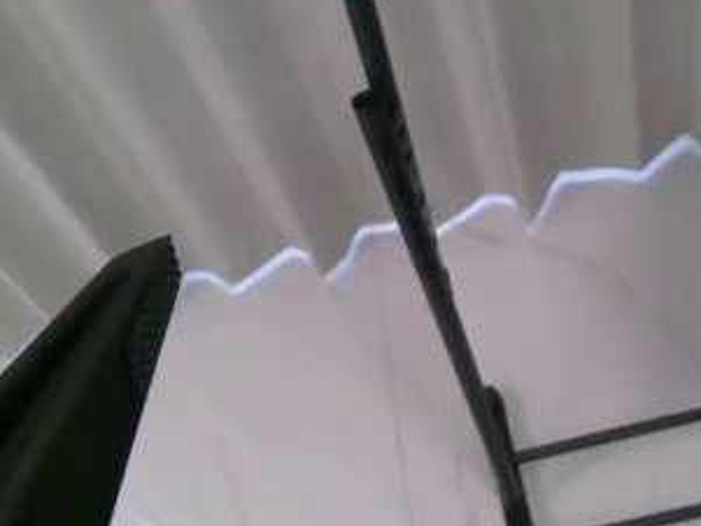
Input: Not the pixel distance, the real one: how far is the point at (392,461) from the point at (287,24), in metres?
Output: The distance is about 0.72m.
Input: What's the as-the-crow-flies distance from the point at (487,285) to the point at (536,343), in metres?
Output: roughly 0.16m
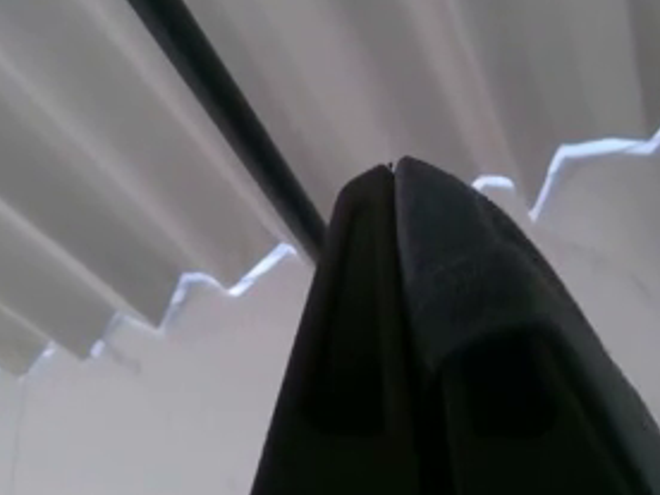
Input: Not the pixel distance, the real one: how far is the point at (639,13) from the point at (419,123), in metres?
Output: The distance is about 0.38m.
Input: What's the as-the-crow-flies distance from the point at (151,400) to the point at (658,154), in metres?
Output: roughly 1.04m
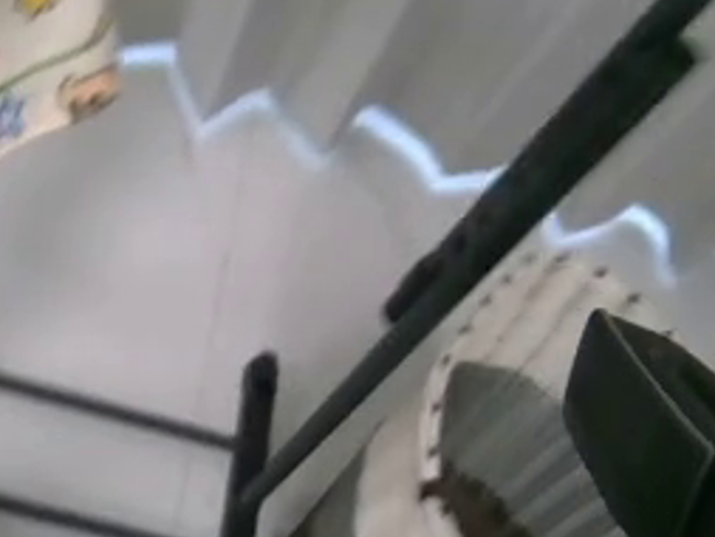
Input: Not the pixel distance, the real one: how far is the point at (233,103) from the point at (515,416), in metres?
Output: The distance is about 0.65m.
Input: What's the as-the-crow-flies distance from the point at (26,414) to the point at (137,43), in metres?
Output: roughly 0.60m
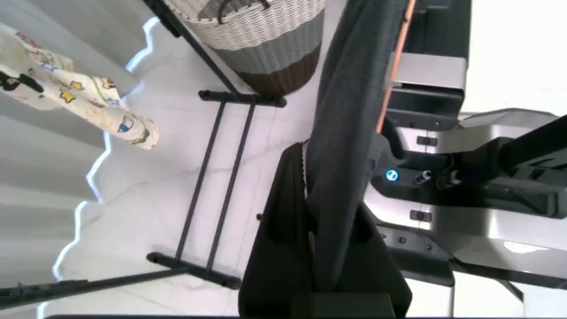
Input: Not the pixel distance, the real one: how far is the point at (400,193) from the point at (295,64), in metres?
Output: The distance is about 0.76m.
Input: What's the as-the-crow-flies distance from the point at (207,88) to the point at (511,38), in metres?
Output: roughly 1.17m
